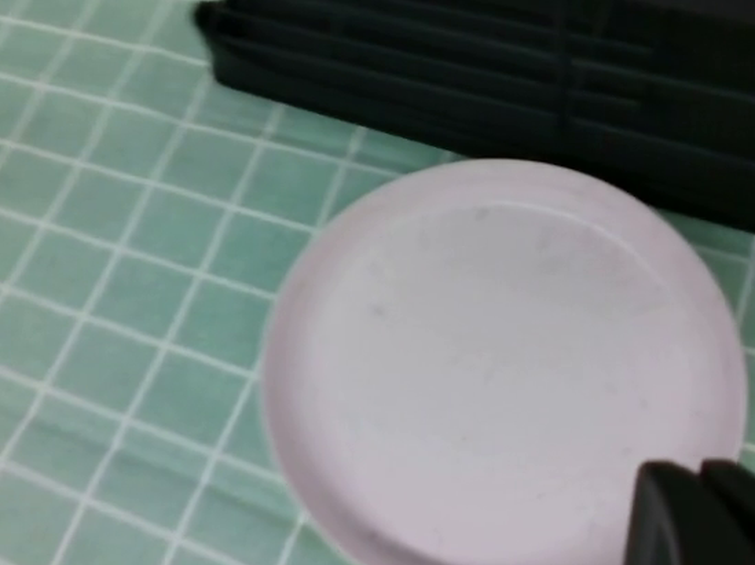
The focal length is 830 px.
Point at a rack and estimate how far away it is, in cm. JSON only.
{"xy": [473, 74], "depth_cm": 41.8}
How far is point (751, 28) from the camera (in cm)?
39.5
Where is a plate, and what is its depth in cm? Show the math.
Pixel: (501, 378)
Edges: (342, 552), (650, 209)
Apparent span = √((650 - 342)² + (552 - 209)²) = 461 px
Real span ≈ 19.3 cm
Depth = focal length × real span / apparent span = 830 × 19.3 / 461 = 34.7 cm
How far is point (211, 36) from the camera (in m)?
0.440
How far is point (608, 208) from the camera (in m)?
0.366
